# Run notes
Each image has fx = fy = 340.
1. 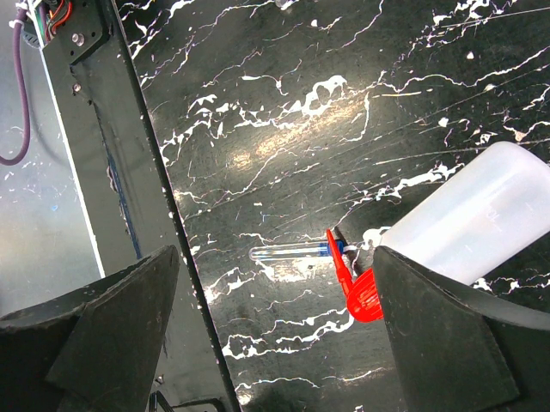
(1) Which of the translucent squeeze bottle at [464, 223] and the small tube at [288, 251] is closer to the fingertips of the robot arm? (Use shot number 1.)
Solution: translucent squeeze bottle
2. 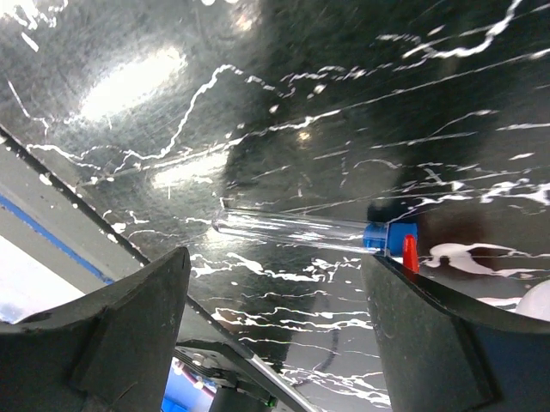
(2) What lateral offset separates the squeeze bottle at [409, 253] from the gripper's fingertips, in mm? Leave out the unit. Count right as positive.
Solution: +49
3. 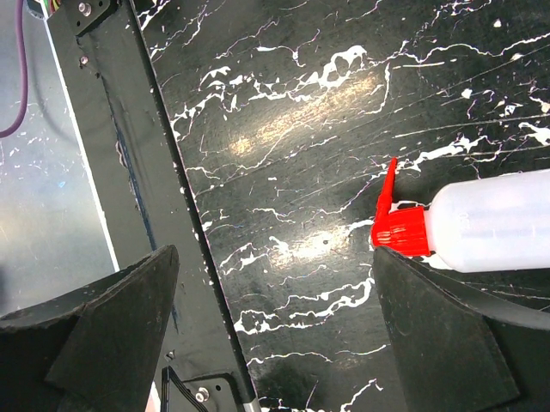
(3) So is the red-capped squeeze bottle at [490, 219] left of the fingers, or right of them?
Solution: right
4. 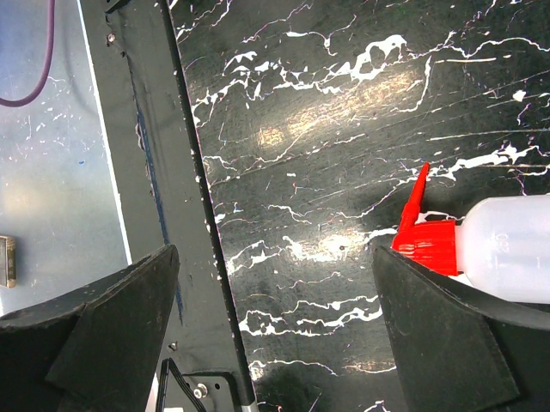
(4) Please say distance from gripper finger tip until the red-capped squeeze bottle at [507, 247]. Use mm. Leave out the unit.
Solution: 124
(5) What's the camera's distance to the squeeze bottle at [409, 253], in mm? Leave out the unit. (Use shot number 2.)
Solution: 120
